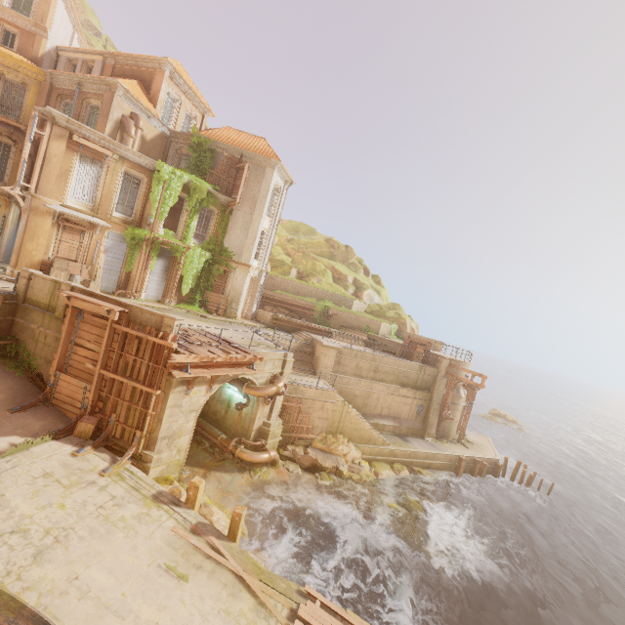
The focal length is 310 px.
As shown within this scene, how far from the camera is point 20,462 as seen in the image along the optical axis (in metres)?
9.65

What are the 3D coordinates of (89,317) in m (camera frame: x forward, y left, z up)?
(12.36, 8.83, -0.21)

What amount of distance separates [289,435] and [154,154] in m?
22.7

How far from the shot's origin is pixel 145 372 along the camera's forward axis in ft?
38.9

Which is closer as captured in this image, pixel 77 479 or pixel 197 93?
pixel 77 479

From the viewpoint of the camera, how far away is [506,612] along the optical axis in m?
13.6

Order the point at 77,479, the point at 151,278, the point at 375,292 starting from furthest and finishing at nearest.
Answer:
the point at 375,292
the point at 151,278
the point at 77,479

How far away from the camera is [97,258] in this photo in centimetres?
1933

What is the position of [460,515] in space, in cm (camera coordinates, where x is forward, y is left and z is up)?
(1984, -939, -1287)

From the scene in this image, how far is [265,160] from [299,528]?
79.8ft

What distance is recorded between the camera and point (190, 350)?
483 inches

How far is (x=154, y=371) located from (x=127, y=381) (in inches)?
42.0

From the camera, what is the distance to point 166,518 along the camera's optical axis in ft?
33.2

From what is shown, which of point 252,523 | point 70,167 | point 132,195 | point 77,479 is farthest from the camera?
point 132,195

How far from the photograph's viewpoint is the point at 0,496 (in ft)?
28.0

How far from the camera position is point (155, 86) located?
74.3ft

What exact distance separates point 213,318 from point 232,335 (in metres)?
4.91

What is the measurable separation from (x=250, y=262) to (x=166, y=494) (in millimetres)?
17507

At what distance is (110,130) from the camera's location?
20.0 metres

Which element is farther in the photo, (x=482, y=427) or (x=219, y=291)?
(x=482, y=427)

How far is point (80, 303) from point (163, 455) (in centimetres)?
677

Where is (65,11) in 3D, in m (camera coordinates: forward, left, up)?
(24.50, 19.33, 23.62)

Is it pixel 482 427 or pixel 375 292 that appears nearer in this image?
pixel 375 292
